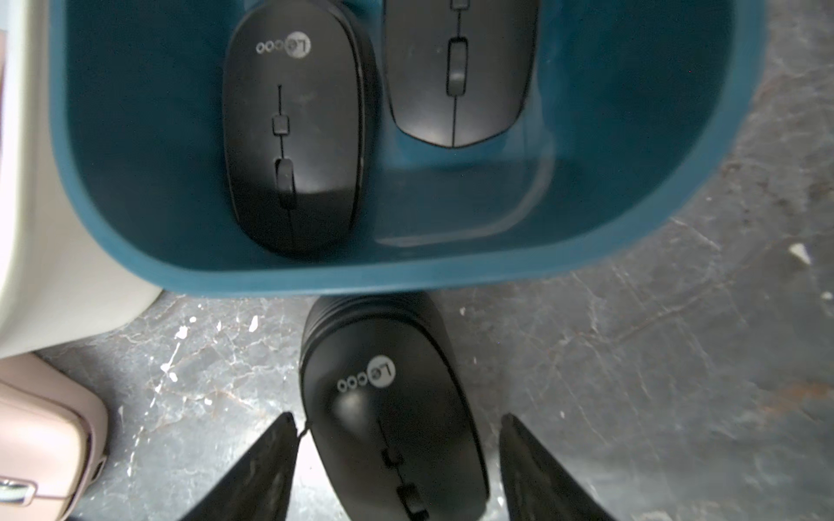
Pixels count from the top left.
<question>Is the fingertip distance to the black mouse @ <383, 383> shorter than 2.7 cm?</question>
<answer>Yes.</answer>
